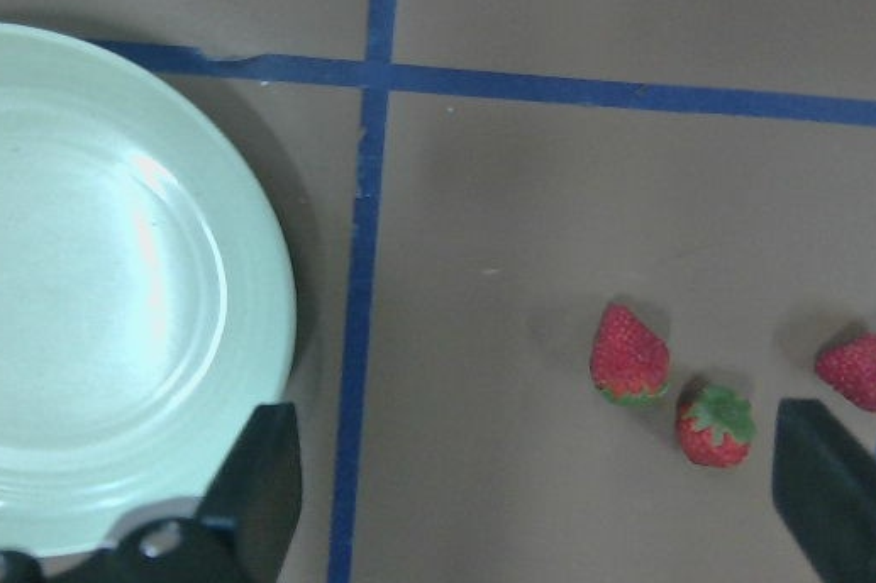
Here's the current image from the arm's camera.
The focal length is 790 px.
Question: Is the plate located at 109,288 on the gripper's right or left side?
Answer: left

Question: how much to nudge the hand left or right for the red strawberry located at 627,366
Answer: 4.2 cm to the right

Question: Along the viewing direction, how far away is the red strawberry located at 627,366?
Answer: 30.2 cm

Question: How far to go forward till I'm level with the plate located at 109,288?
Answer: 13.1 cm

